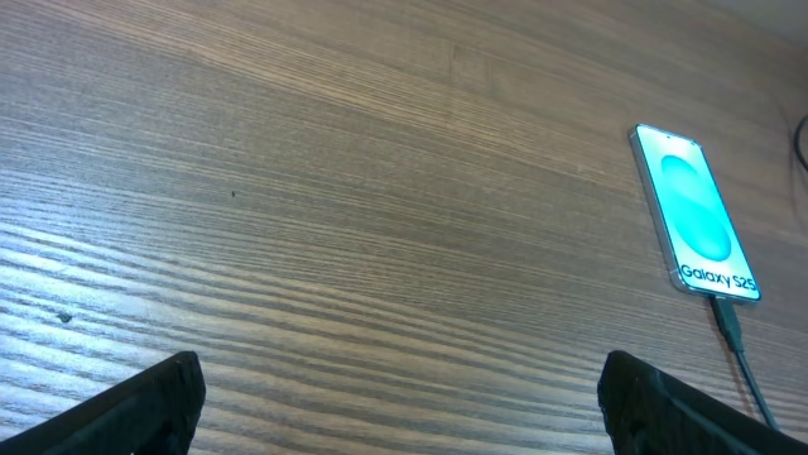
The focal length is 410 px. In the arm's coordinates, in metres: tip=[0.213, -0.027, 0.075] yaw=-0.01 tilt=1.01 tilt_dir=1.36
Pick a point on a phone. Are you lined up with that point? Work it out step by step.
Phone: at (702, 252)
Where the gripper would land, going straight down: (335, 412)
Offset right in the image ≈ 0.245 m
Offset up in the image ≈ 0.109 m
Image right, in the arm's axes = (cos(yaw), sin(yaw)) = (cos(-0.01), sin(-0.01)) = (1.000, -0.010)
Image up, in the arm's axes = (-sin(yaw), cos(yaw)) = (0.010, 1.000)
Move = offset right × image right + offset up × image up = 0.245 × (1.000, -0.010) + 0.109 × (0.010, 1.000) = (0.246, 0.107) m
New position = tip + move = (0.213, -0.027) + (0.246, 0.107) = (0.459, 0.080) m
Distance to move = √(0.246² + 0.107²) = 0.268 m
Lined up (within 0.02 m)? 0.268 ≥ 0.02, so no
